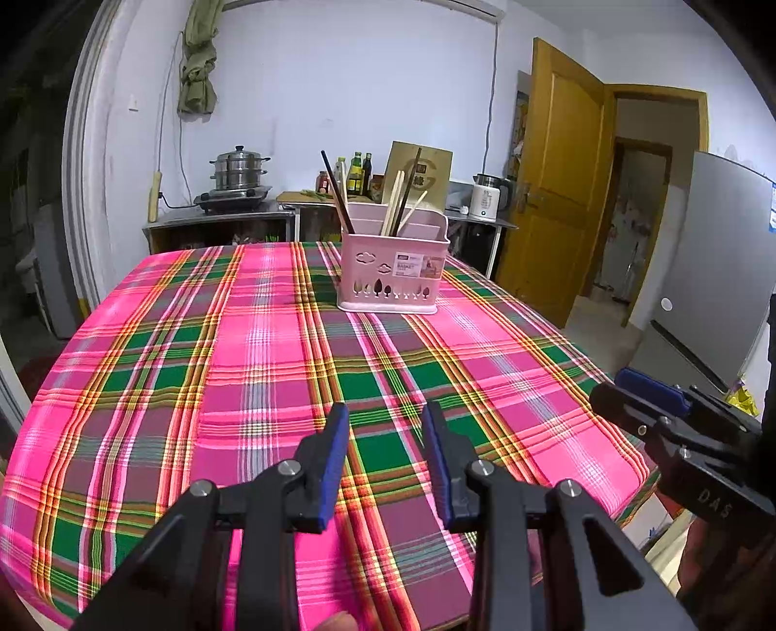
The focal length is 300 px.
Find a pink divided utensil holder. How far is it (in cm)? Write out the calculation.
Position in the image: (389, 274)
Edges: (341, 256), (444, 263)
Apparent span = √((444 - 341)² + (263 - 256)²) = 103 px
Actual span ≈ 13.9 cm
Depth = focal length · actual span / apparent span = 300 · 13.9 / 103 = 40.5 cm
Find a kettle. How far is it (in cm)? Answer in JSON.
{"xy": [486, 195], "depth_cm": 129.1}
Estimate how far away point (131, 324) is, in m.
0.312
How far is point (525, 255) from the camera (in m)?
1.593
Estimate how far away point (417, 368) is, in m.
0.319
